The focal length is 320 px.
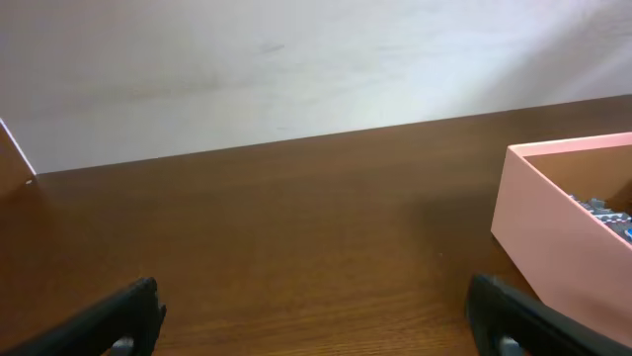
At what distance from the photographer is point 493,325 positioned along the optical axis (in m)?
0.082

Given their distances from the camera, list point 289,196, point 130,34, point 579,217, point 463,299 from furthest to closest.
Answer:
point 130,34
point 289,196
point 463,299
point 579,217

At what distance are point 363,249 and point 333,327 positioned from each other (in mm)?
98

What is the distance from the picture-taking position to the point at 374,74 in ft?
1.898

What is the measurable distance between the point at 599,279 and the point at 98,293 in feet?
1.441

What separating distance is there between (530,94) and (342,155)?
390 mm

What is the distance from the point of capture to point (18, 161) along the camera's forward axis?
0.618 metres

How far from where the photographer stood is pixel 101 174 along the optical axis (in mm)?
605

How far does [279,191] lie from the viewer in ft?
1.549

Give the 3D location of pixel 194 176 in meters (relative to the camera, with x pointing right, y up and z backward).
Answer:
(-0.211, 0.004, -0.550)

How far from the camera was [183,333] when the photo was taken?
0.283 m

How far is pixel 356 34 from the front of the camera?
54.5 cm

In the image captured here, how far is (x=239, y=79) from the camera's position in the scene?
0.575 m

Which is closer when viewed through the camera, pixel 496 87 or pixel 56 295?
pixel 56 295

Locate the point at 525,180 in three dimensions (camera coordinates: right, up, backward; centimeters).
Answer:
(17.7, -0.1, -26.9)

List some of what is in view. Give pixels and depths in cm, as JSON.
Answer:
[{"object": "pale wall", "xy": [295, 68], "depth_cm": 56.9}]

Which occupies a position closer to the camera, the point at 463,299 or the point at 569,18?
the point at 463,299

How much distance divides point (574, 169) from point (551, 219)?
95mm
